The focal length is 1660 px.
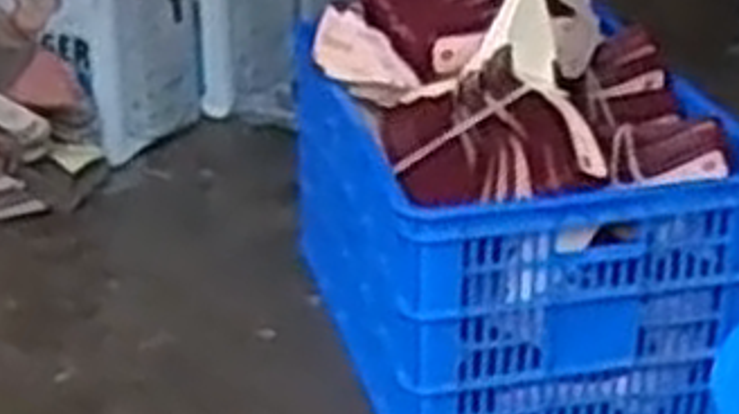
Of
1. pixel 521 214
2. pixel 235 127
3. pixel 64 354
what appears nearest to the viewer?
pixel 521 214

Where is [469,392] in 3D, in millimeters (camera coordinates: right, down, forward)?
(104, 193, 1725)

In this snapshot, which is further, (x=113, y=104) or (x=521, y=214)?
(x=113, y=104)

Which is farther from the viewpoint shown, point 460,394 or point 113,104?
point 113,104

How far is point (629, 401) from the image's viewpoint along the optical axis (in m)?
1.758

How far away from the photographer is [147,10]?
245.2 centimetres

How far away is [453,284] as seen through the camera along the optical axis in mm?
1677

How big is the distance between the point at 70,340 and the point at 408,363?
505mm

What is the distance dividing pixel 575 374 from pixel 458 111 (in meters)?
0.301

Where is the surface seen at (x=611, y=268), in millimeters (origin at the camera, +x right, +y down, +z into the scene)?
(247, 64, 1714)

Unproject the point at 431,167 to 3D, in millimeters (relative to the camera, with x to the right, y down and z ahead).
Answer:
(64, -41, 1731)

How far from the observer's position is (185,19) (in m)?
2.535

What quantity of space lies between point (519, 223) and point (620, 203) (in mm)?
106

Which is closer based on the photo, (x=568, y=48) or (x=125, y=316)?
(x=568, y=48)

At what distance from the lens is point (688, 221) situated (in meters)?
1.712

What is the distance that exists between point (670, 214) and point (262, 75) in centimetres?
115.8

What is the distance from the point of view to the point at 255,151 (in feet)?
8.339

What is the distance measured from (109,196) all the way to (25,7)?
315mm

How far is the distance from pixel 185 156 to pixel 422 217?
0.894 metres

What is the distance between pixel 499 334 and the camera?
67.28 inches

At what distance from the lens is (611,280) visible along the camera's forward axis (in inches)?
67.68

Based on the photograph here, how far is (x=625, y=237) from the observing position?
1.711 meters

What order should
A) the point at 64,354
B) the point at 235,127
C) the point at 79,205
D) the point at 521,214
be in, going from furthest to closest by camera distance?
the point at 235,127 > the point at 79,205 > the point at 64,354 > the point at 521,214
